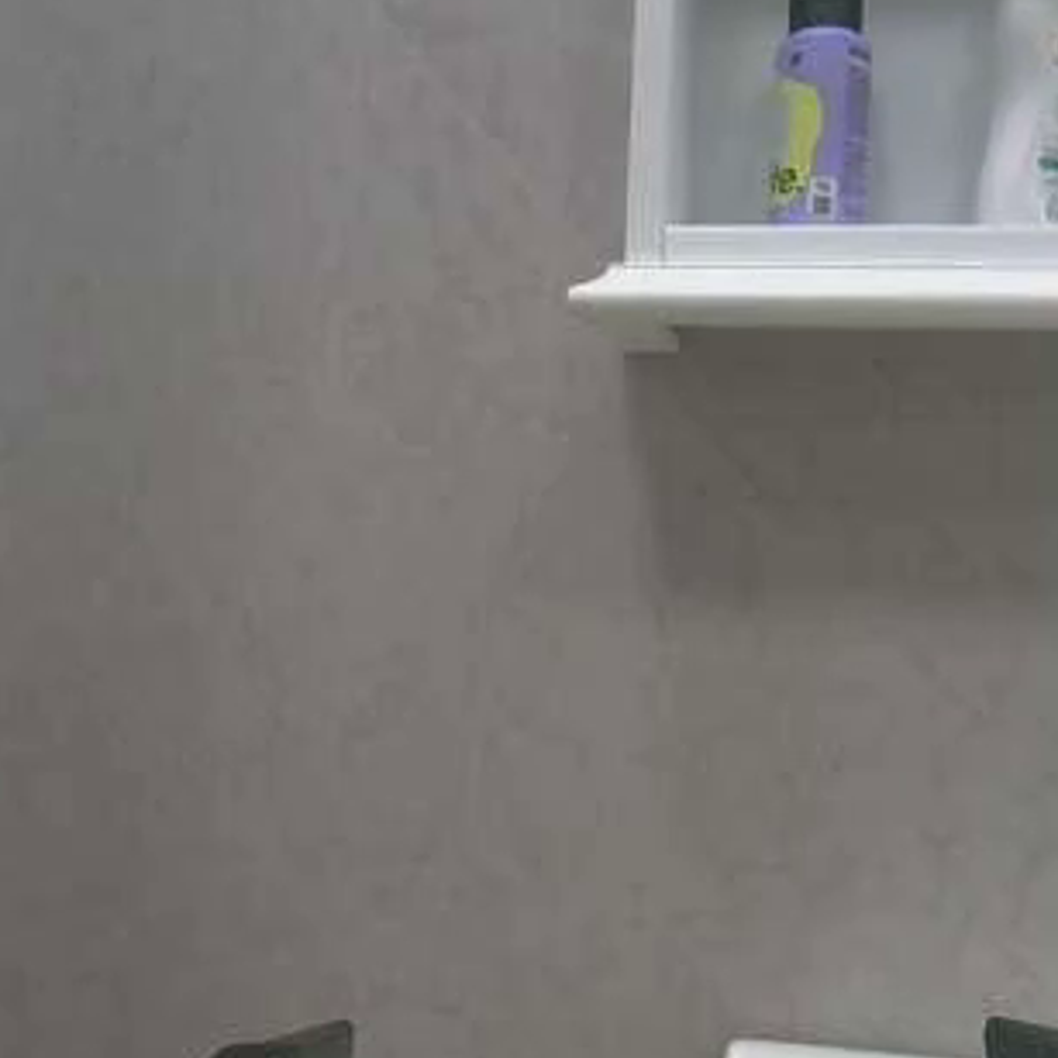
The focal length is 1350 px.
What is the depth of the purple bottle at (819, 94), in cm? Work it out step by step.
True size ≈ 4.0 cm
Edge pixels: (779, 93), (869, 96)
Apparent size = √((869 - 779)² + (96 - 93)²) = 90 px
Depth = focal length · true size / apparent size = 1350 · 4.0 / 90 = 60.0 cm
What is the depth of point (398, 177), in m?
0.709
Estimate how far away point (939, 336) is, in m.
0.666
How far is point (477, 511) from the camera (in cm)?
72.4
